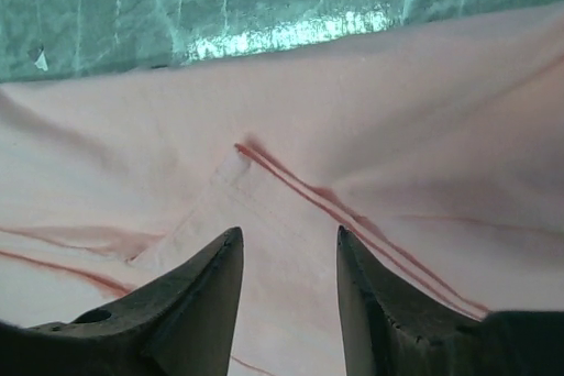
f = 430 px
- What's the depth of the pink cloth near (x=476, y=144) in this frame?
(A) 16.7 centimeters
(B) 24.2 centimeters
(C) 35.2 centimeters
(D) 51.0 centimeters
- (A)
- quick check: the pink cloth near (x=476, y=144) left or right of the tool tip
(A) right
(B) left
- (A)
